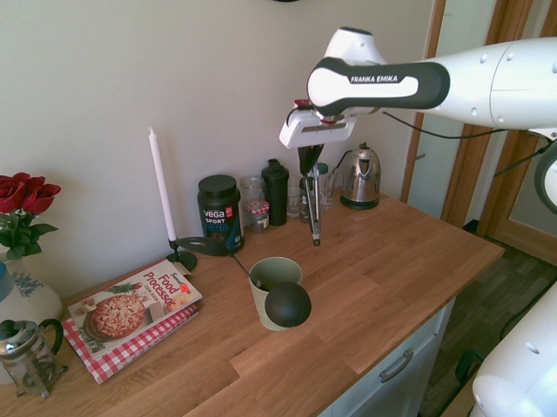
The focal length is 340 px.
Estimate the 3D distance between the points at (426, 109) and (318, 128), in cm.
31.8
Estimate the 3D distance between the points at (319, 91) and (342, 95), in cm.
4.5
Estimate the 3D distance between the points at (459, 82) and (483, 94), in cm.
3.5
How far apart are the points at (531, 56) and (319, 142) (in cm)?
46.1
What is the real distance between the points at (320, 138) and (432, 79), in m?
0.362
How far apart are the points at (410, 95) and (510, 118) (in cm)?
12.7
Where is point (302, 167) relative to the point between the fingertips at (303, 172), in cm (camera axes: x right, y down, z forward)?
-0.4, -1.1, -1.9
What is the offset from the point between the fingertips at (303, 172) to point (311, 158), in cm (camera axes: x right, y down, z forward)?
1.6, -3.0, -4.2
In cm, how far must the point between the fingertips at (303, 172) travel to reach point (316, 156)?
5.9
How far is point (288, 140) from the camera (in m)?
0.756
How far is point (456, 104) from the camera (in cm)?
46.9
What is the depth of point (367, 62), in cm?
64.2
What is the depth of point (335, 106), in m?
0.589
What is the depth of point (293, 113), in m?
0.728
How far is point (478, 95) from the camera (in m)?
0.447
